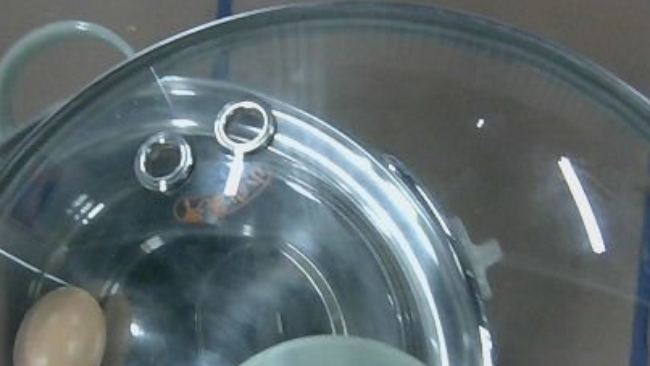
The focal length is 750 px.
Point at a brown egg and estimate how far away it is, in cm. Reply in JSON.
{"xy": [63, 334], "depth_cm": 23.9}
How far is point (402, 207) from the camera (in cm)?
22.8
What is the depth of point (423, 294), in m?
0.23
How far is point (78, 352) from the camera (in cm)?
24.5
